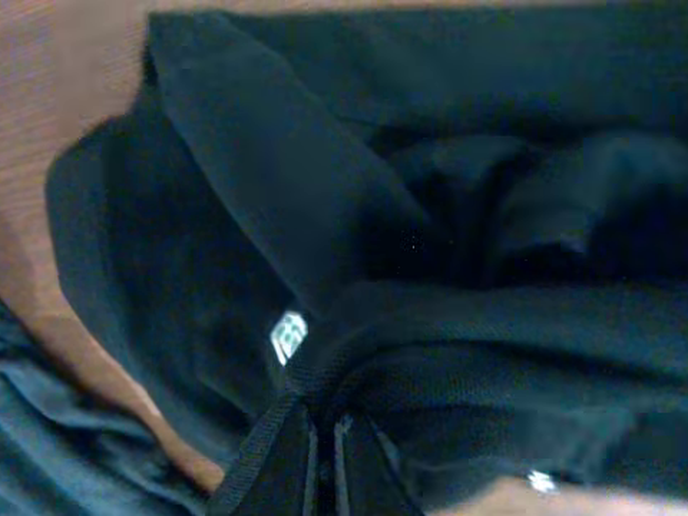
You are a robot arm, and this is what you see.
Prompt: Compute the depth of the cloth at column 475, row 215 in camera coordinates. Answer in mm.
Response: 171 millimeters.

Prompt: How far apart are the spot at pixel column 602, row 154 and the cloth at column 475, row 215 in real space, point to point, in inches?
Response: 1.8 inches.

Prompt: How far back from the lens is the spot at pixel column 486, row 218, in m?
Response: 0.170 meters.

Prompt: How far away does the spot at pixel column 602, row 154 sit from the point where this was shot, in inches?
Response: 6.2 inches.

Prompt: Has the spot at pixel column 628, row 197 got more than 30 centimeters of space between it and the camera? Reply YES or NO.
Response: NO.

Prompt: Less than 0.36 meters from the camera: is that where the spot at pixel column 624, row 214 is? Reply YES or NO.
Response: YES.

